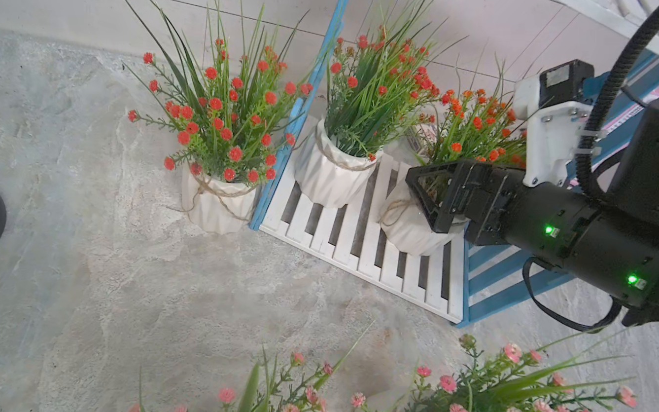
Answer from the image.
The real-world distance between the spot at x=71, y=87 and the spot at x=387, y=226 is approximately forty-four centimetres.
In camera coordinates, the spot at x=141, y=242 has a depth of thirty-three centimetres.
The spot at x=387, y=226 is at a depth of forty-five centimetres.
